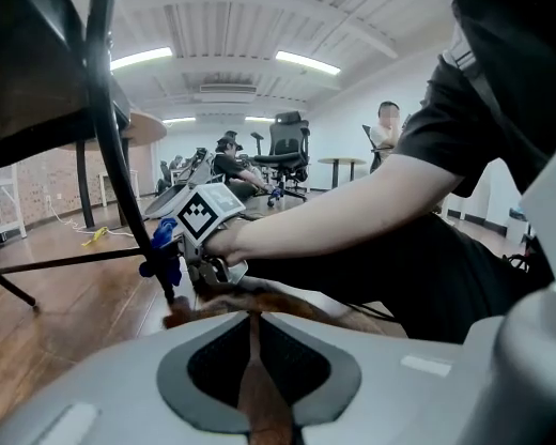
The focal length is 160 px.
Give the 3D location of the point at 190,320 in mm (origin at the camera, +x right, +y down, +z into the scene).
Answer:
(-164, 191, 250)

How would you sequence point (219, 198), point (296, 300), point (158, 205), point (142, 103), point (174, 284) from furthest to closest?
point (142, 103), point (158, 205), point (296, 300), point (174, 284), point (219, 198)

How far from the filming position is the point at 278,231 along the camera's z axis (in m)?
0.248

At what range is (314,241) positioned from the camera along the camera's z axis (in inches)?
9.37

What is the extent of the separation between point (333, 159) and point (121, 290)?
354.7cm

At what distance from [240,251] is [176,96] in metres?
5.325

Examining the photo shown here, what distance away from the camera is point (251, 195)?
1.496m

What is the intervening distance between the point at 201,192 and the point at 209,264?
0.118 meters

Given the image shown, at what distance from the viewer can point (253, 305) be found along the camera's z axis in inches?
12.50

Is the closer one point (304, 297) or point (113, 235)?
point (304, 297)

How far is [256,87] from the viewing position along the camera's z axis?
11.771ft

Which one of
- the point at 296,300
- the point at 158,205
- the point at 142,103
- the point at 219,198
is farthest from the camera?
the point at 142,103

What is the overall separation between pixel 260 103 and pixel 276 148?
3.922m

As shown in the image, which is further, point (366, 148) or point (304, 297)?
point (366, 148)

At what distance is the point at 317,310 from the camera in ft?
1.022

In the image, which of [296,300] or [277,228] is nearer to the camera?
[277,228]

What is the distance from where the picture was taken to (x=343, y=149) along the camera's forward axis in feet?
12.175

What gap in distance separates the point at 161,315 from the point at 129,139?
1.599 metres

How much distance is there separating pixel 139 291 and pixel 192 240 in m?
0.282

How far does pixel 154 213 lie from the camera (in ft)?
3.616

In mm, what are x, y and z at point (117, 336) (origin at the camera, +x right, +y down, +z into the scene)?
(-285, 208, 163)

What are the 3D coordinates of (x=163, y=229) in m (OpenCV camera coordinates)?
(-0.232, 0.012, 0.277)

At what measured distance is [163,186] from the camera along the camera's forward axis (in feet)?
12.615
